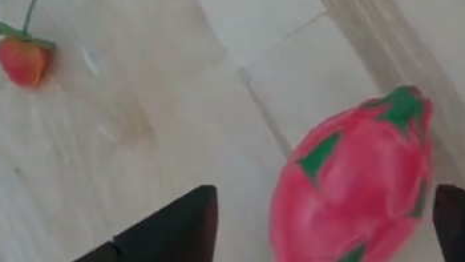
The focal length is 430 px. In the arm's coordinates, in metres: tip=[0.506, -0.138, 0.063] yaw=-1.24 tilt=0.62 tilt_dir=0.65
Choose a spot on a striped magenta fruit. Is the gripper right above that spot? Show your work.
Striped magenta fruit: pixel (356, 174)
Where the gripper would land: (337, 211)
Gap right in the picture ≈ 0.006 m
Gap up in the picture ≈ 0.011 m
Picture right, in the arm's axes = (cos(yaw), sin(yaw)) = (cos(-1.24), sin(-1.24)) = (0.325, -0.946)
Picture up, in the arm's axes = (-sin(yaw), cos(yaw)) = (0.946, 0.325)
Move = gap right × picture right + gap up × picture up = 0.006 × (0.325, -0.946) + 0.011 × (0.946, 0.325) = (0.012, -0.002) m
Target = tip + move = (0.506, -0.138) + (0.012, -0.002) = (0.518, -0.140) m
Distance to move = √(0.012² + (-0.002)²) = 0.012 m
Lined up (within 0.02 m)? 0.012 < 0.02, so yes
